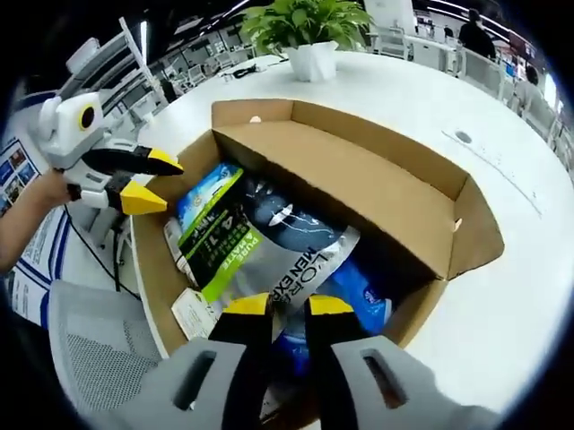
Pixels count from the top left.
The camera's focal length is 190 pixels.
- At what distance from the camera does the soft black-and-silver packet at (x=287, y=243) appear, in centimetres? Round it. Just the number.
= 14
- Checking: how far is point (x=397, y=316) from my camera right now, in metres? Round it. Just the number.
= 0.09
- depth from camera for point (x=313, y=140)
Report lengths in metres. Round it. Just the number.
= 0.23
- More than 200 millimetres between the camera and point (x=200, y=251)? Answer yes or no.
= No
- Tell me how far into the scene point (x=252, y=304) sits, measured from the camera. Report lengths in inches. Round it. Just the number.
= 4
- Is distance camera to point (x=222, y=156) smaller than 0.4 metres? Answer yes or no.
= Yes
